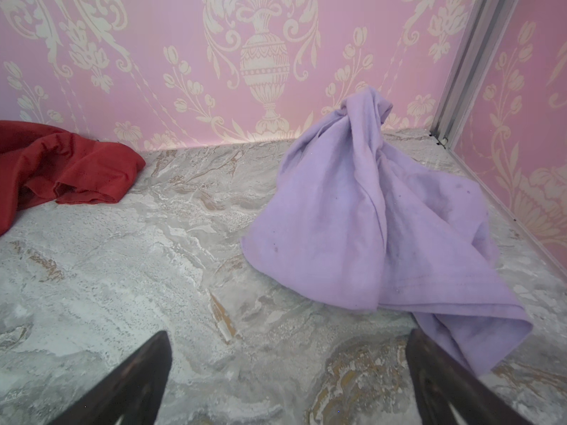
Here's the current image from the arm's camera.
How much further from the camera does point [82, 94] appear to be than point [114, 198]? No need to be exact. Write numbers in words. six centimetres
Can you tell how far point [561, 285] is from the camera? No need to be exact. Write numbers in words. twenty-two centimetres
How far does point [271, 406] lie from the point of view of this shot? No need to be exact. Write numbers in words. eighteen centimetres
Note to self: check how much farther point [231, 72] is from the camera than point [44, 411]. No need to be exact. Write numbers in words. twenty centimetres
Report the point-to-point distance between point [114, 198] and point [348, 392]. No need to be exact. Write numbers in words. thirty-seven centimetres
What depth does the camera see point [348, 392] at? No need to be exact. Write numbers in words. eighteen centimetres
How far from point [561, 285] is point [271, 406]? No need to be exact. Write numbers in words. twenty-eight centimetres
I'd like to know the distance between point [44, 411] and point [82, 94]. No need to be exact. Write numbers in words. forty-three centimetres
